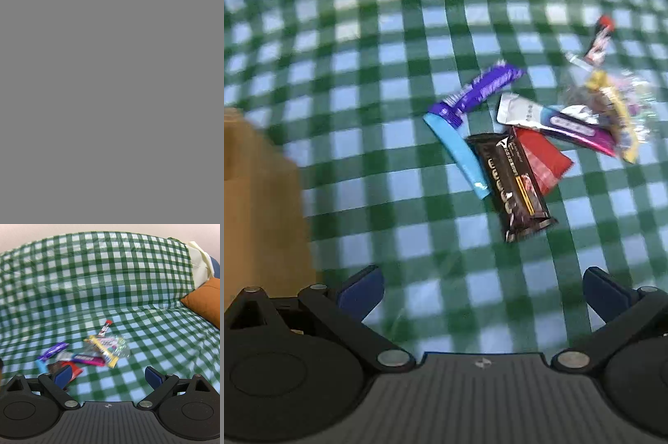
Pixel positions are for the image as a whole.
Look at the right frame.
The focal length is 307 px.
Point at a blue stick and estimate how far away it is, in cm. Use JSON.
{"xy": [460, 154], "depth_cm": 31.4}
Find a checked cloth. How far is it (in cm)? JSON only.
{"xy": [371, 43], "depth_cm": 34.0}
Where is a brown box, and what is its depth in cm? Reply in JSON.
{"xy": [225, 188], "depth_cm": 22.3}
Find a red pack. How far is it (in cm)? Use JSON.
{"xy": [545, 161], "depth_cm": 32.8}
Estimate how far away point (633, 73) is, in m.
0.387
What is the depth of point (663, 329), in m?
0.078
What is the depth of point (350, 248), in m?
0.281
